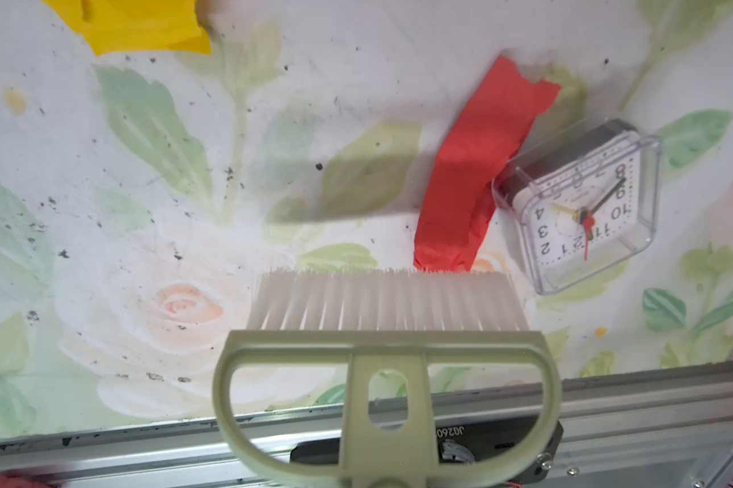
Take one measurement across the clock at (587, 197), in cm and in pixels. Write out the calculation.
Physical size ≈ 6.3 cm
Edges: (557, 135), (618, 261)
Apparent size = sqrt((618 - 557)^2 + (261 - 135)^2) = 140 px
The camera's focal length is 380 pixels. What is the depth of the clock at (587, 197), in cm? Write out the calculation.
Depth = focal length * physical size / apparent size = 380 * 6.3 / 140 = 17.1 cm
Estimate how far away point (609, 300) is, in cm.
22.9
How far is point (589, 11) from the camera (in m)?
0.15
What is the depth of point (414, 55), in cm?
14.7
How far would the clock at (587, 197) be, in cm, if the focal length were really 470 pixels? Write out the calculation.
Depth = focal length * physical size / apparent size = 470 * 6.3 / 140 = 21.1 cm
